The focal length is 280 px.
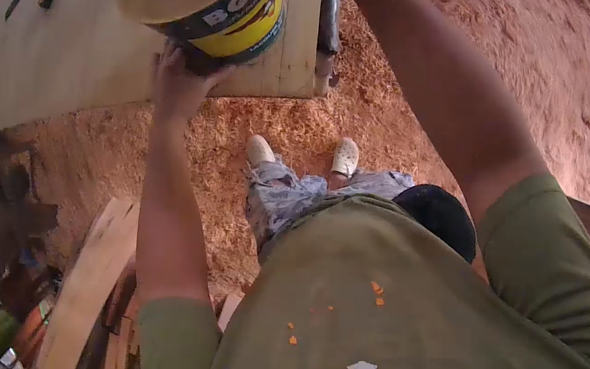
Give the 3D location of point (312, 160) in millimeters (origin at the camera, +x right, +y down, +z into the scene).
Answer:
(79, -113, 1301)

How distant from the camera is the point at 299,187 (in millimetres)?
694

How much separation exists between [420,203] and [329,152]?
831 millimetres

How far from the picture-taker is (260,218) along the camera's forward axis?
0.60m

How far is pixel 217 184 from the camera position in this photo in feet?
4.45

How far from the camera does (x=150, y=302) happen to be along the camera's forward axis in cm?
25.5

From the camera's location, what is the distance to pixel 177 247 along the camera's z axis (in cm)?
29.8

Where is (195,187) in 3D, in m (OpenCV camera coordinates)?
(-0.504, 0.007, 1.357)

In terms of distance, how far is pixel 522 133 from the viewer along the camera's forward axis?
0.17 meters

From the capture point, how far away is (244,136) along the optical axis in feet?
4.26

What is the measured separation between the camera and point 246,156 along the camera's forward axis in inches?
51.66

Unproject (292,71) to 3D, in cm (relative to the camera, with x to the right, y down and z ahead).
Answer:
(-0.6, -17.2, 40.3)

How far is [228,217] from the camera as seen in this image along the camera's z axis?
138.1 centimetres
